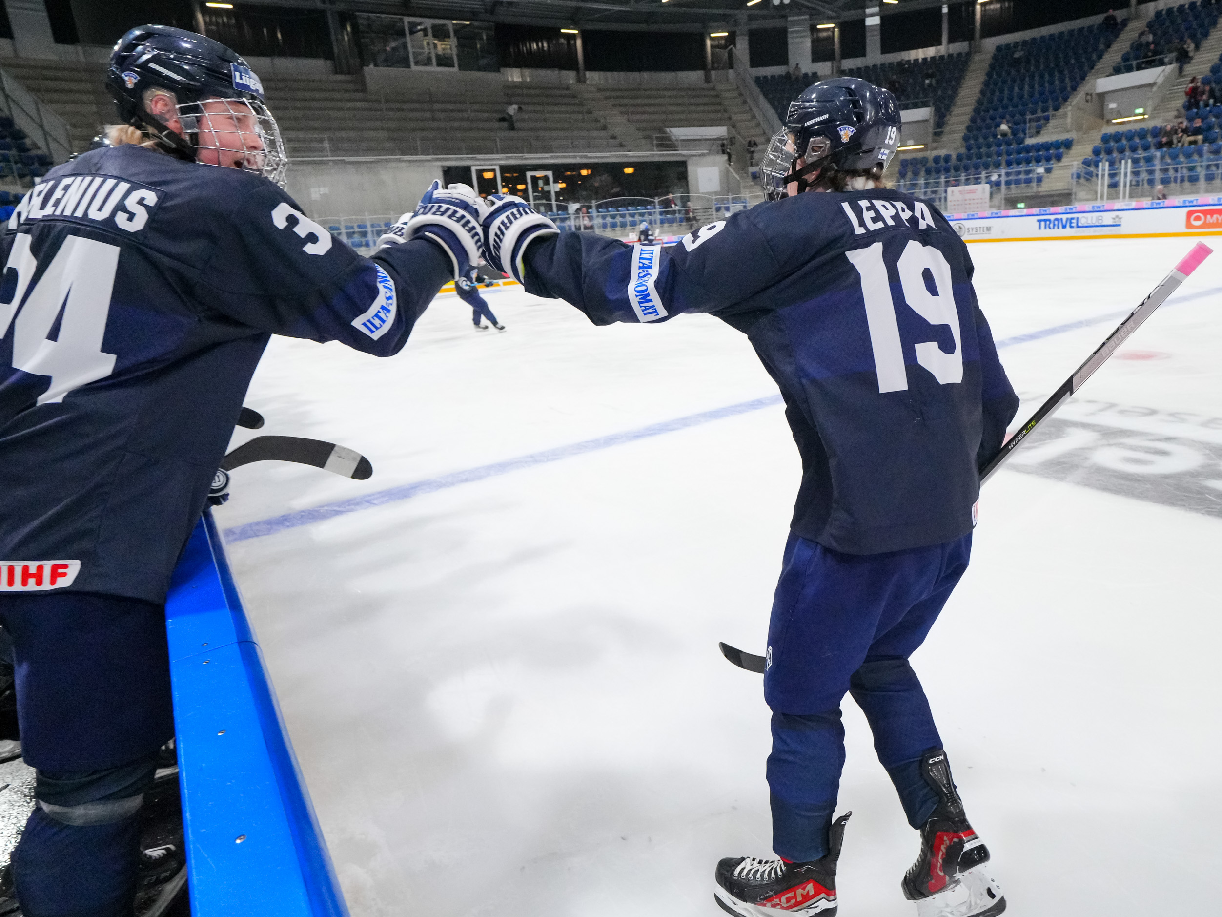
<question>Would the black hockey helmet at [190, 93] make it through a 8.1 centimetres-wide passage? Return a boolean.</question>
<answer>false</answer>
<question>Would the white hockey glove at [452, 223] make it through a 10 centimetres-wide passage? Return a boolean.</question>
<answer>false</answer>
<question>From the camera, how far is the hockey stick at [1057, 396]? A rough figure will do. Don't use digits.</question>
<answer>two hundred eleven centimetres</answer>
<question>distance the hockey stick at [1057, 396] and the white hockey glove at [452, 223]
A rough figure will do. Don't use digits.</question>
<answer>one hundred thirty-three centimetres</answer>
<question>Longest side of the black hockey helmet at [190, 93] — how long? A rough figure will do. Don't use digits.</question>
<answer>thirty-four centimetres</answer>
